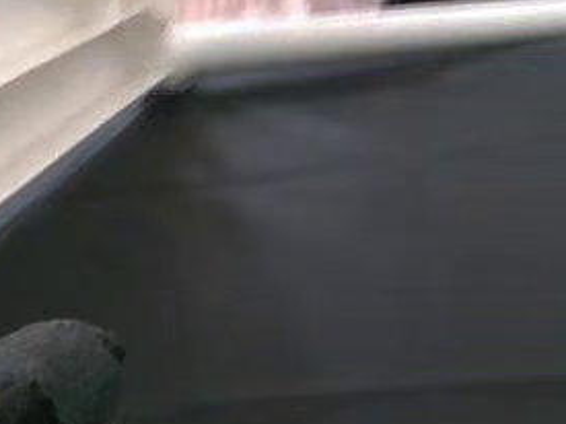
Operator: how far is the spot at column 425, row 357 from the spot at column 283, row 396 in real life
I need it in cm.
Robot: About 5.2cm.
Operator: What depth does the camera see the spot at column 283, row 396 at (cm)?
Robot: About 28.6cm.
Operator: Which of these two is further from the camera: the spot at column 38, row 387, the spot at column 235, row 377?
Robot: The spot at column 235, row 377.
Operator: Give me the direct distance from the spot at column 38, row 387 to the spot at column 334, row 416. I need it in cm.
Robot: About 20.4cm.
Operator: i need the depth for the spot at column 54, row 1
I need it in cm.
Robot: About 56.7cm.
